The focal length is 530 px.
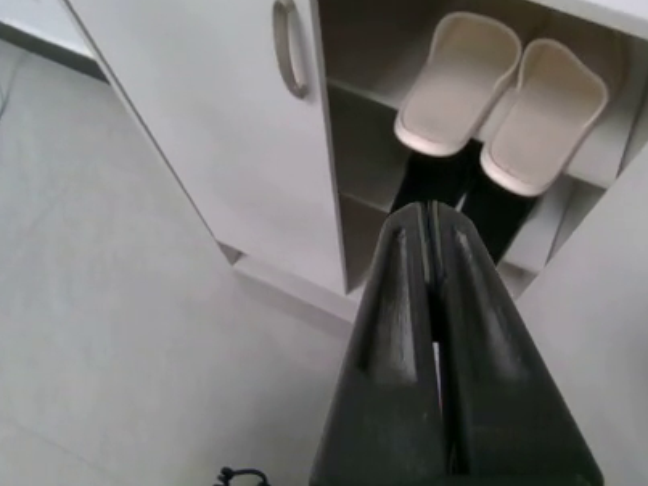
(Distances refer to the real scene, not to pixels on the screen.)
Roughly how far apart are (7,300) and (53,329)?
0.395 feet

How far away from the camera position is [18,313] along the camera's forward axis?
1.08m

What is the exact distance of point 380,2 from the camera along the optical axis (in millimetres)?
594

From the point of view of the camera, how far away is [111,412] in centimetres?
99.0

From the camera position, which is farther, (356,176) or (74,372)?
(74,372)

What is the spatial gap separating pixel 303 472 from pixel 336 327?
25.4 cm

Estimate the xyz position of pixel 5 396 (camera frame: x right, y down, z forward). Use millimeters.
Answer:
(-574, 281, 1033)

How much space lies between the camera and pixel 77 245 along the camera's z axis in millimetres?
1120

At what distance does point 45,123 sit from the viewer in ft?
4.09

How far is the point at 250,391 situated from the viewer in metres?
0.95

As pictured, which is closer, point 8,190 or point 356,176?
point 356,176

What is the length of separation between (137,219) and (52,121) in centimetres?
33.1

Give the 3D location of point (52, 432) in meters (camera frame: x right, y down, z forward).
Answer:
(-0.478, 0.337, 0.997)

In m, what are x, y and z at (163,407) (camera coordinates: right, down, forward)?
(-0.282, 0.294, 0.976)

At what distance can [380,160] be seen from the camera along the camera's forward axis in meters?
0.74

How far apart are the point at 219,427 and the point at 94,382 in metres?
0.25

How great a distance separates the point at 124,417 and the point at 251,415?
230 mm

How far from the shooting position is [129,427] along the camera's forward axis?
3.200 feet

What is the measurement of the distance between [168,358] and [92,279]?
0.755 ft

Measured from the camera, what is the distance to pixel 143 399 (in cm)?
98.7
